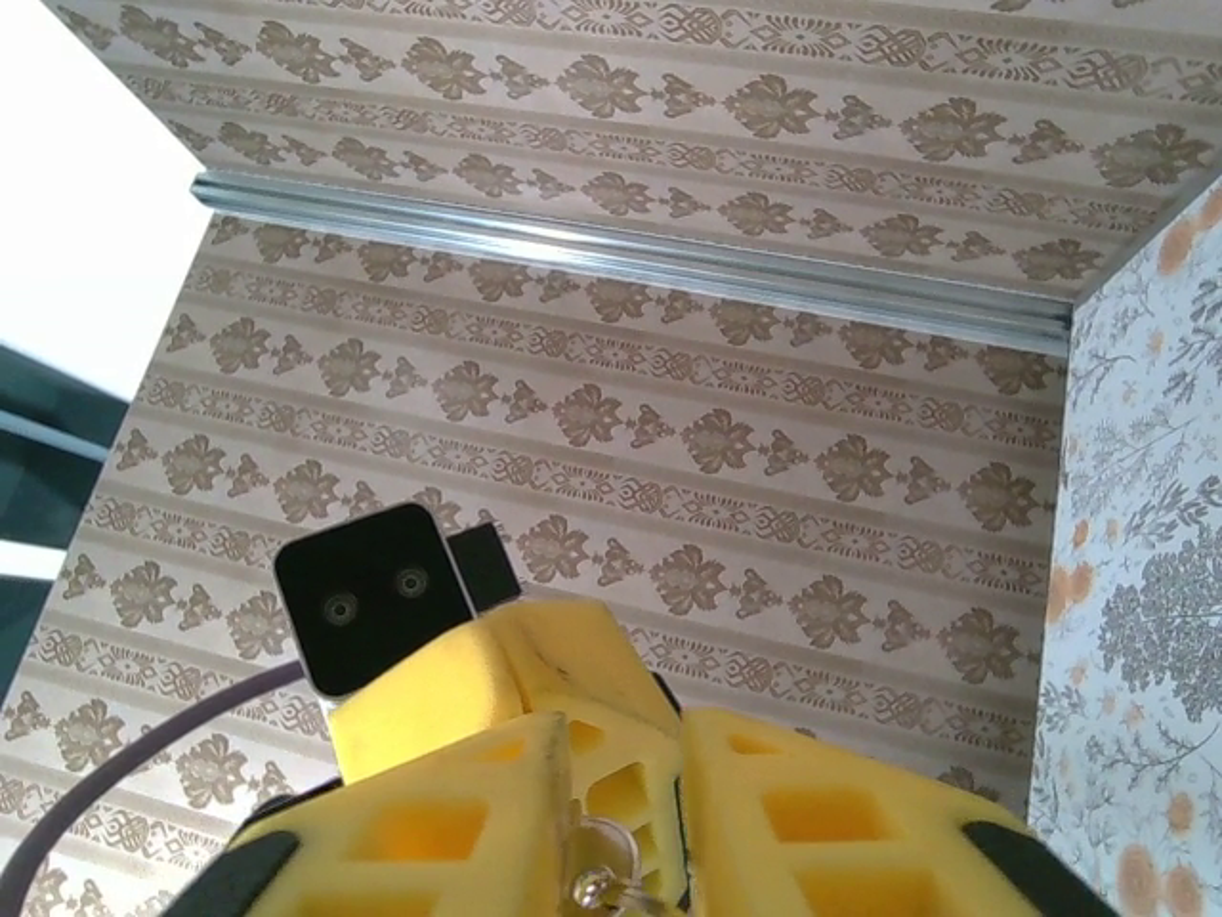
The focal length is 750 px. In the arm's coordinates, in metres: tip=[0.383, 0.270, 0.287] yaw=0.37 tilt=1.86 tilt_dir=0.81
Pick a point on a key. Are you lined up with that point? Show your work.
Key: pixel (604, 864)
Going straight down, the gripper lands at: (626, 742)
Gap right in the picture ≈ -0.010 m
Gap up in the picture ≈ 0.020 m (measured parallel to the ground, though from here the point appears below the landing spot)
Picture right, in the arm's axes = (cos(yaw), sin(yaw)) = (cos(0.37), sin(0.37)) = (0.932, 0.362)
Picture up, in the arm's axes = (-sin(yaw), cos(yaw)) = (-0.362, 0.932)
Move = gap right × picture right + gap up × picture up = -0.010 × (0.932, 0.362) + 0.020 × (-0.362, 0.932) = (-0.017, 0.015) m
Goal = tip + move = (0.383, 0.270) + (-0.017, 0.015) = (0.366, 0.285) m
Distance to move = √((-0.017)² + 0.015²) = 0.023 m
Lined up (within 0.02 m)? 0.023 ≥ 0.02, so no
